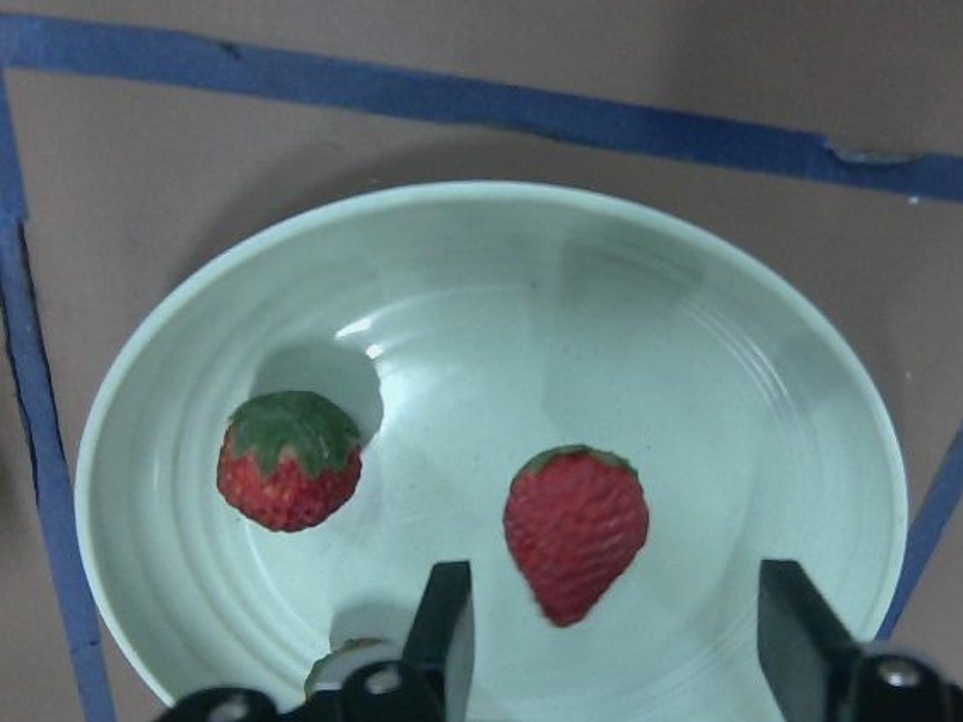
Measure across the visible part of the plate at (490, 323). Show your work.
Real span: about 18.8 cm
Edge pixels: (118, 357), (882, 616)
Span in pixels = sqrt((882 - 118)^2 + (616 - 357)^2) = 807 px
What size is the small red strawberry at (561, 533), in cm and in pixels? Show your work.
Real span: about 3.7 cm
Edge pixels: (522, 573), (628, 467)
Span in pixels = sqrt((628 - 522)^2 + (573 - 467)^2) = 150 px
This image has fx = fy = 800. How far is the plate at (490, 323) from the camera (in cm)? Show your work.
Depth = focal length * real span / span in pixels = 800 * 18.8 / 807 = 18.6 cm
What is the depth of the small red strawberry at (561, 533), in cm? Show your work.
Depth = focal length * real span / span in pixels = 800 * 3.7 / 150 = 19.7 cm
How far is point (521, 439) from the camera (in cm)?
19.8
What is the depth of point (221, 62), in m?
0.158
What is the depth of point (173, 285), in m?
0.181
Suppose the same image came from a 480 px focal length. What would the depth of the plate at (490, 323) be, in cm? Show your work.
Depth = focal length * real span / span in pixels = 480 * 18.8 / 807 = 11.2 cm
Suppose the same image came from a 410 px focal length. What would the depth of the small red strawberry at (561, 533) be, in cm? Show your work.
Depth = focal length * real span / span in pixels = 410 * 3.7 / 150 = 10.1 cm
